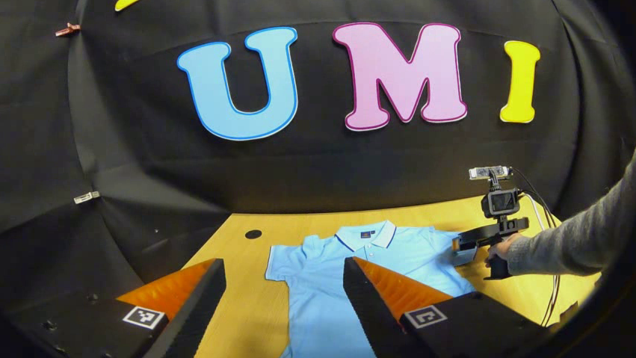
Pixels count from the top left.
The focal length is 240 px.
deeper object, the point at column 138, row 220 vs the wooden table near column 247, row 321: the point at column 138, row 220
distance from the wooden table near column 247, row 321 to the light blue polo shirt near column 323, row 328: 148mm
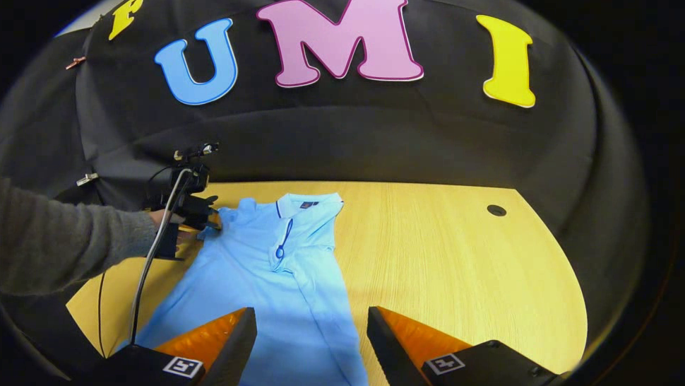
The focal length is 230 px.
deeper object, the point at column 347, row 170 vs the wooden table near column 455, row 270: the point at column 347, row 170
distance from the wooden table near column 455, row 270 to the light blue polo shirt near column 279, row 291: 291mm
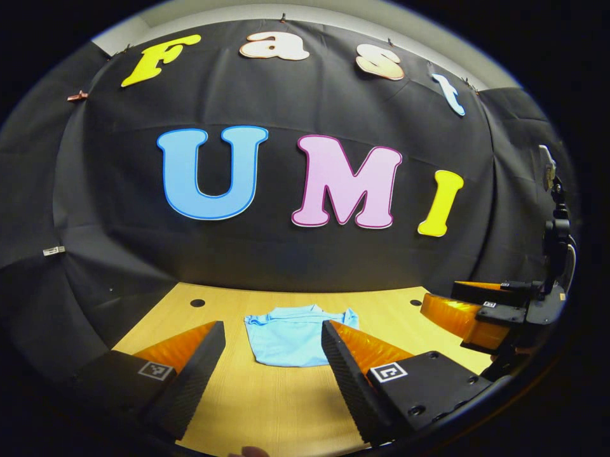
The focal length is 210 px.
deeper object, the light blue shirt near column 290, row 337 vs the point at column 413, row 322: the point at column 413, row 322
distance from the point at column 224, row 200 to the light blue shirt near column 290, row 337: 474mm
